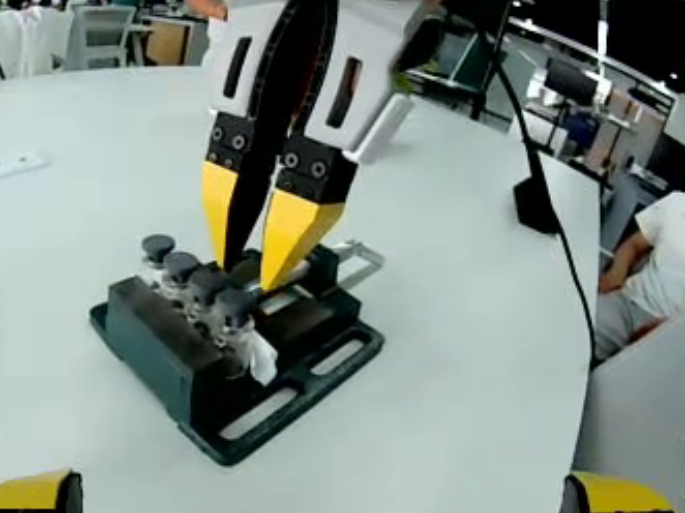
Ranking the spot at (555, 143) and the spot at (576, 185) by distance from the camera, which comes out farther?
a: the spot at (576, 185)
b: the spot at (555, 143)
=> b
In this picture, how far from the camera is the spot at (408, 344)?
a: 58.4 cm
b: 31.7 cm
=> b
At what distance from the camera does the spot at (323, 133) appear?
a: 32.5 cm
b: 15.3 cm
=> b
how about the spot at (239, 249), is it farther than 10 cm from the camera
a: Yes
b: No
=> a
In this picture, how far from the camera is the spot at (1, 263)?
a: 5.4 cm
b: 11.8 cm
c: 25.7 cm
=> c
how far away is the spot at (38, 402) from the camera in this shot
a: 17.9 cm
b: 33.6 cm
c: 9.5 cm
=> a
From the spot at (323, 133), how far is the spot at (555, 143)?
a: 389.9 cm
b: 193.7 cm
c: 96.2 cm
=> a
